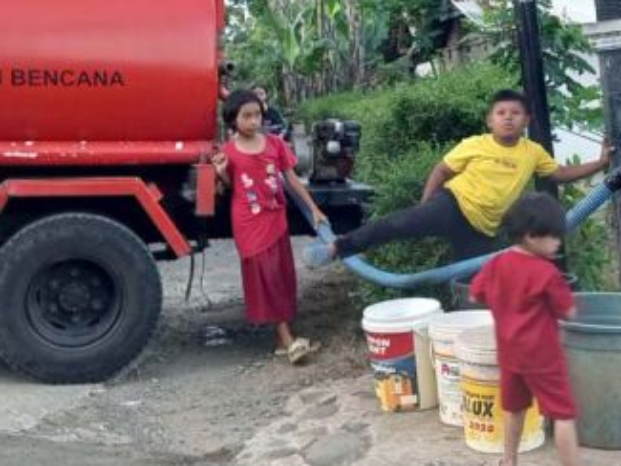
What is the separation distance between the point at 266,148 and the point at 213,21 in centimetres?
75

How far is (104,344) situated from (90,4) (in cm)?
182

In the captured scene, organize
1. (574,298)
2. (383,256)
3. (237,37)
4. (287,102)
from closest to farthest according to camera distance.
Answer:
(574,298), (383,256), (287,102), (237,37)

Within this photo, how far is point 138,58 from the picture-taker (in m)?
6.75

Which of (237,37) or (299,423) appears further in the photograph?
(237,37)

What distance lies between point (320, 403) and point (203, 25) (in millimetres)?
2174

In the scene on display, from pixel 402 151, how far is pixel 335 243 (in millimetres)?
1496

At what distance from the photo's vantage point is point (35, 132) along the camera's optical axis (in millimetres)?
6842

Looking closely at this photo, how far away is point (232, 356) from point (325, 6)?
9.13m

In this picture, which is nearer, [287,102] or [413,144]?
[413,144]

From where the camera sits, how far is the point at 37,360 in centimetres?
679

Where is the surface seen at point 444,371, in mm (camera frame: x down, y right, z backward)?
(594, 576, -5377)

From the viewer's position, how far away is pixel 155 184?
720 cm

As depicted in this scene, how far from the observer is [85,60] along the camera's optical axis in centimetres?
672

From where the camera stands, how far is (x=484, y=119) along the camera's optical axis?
7.48 meters

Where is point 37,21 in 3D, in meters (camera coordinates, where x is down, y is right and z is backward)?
(-1.13, -1.45, -6.71)

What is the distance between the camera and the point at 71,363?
269 inches

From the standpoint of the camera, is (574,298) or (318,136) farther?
(318,136)

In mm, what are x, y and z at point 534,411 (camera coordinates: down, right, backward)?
(732, 917, -5109)

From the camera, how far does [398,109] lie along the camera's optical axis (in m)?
7.91

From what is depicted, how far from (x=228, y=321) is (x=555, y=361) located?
419 cm

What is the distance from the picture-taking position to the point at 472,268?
20.5ft

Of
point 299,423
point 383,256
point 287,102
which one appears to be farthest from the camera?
point 287,102
